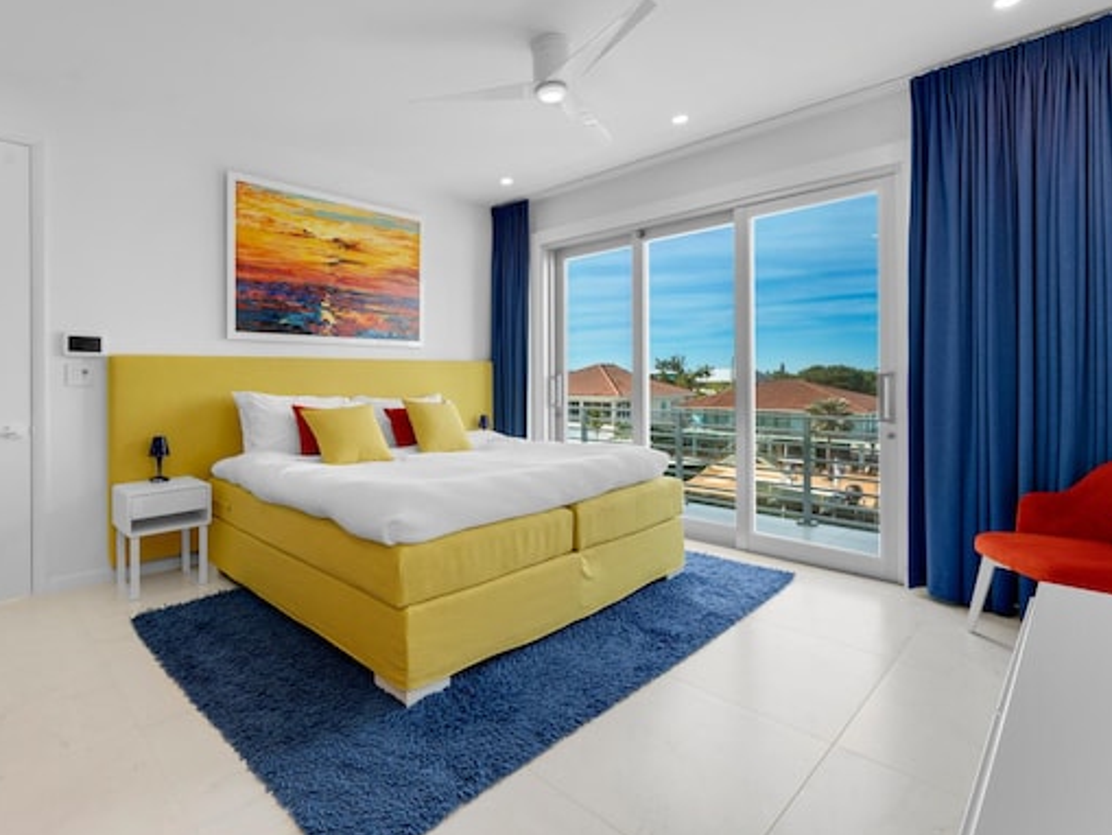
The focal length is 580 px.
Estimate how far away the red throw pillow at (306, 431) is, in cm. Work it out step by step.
Opposite edges: (302, 405), (310, 456)
True size ≈ 30.3 cm
Apparent size = √((310 − 302)² + (456 − 405)²) = 52 px
Depth = focal length × true size ÷ apparent size = 580 × 30.3 ÷ 52 = 338.0 cm
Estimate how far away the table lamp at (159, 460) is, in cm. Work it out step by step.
Opposite edges: (159, 434), (159, 482)
True size ≈ 26.6 cm
Apparent size = 482 − 434 = 48 px
Depth = focal length × true size ÷ apparent size = 580 × 26.6 ÷ 48 = 321.4 cm
